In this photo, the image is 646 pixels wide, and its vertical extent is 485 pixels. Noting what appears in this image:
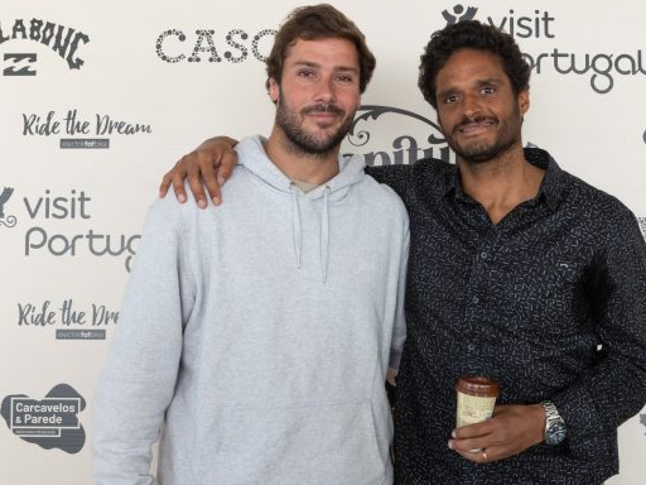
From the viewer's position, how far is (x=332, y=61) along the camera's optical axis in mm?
1293

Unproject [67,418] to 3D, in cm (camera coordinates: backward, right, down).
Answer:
(-183, -72, 49)

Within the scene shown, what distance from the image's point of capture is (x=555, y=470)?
3.92 feet

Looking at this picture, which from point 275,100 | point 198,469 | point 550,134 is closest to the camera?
point 198,469

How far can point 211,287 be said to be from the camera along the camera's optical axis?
1.15m

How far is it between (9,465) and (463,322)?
1.38 metres

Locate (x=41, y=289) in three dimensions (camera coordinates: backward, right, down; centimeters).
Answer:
(-182, -79, 13)

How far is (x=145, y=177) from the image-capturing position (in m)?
1.82

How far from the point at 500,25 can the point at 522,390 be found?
3.48 feet

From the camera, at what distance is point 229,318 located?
1.15 meters

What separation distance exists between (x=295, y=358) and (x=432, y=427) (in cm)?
33

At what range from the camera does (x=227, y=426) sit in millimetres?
1130

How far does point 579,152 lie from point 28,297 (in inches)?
62.8

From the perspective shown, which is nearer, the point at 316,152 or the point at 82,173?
the point at 316,152

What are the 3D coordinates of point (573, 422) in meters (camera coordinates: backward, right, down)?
(-1.16, 0.46, 0.33)

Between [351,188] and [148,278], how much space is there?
1.46 ft

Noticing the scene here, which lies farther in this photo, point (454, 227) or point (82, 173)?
point (82, 173)

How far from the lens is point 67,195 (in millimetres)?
1821

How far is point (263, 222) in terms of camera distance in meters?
1.20

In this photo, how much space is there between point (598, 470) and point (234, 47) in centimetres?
139

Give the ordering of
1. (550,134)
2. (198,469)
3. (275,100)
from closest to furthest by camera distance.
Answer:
(198,469) → (275,100) → (550,134)

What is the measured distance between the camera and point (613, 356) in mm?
1235

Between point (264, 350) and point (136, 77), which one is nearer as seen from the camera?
point (264, 350)
